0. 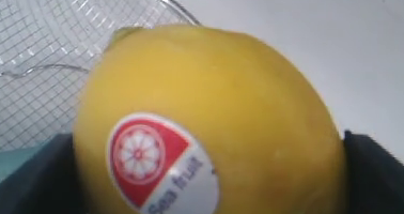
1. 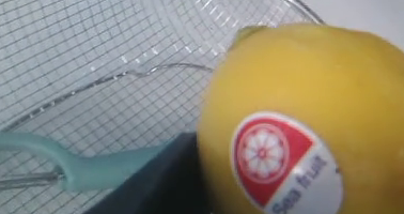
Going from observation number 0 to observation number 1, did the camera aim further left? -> Yes
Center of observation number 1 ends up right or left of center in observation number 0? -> Left
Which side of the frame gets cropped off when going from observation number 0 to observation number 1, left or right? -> Right
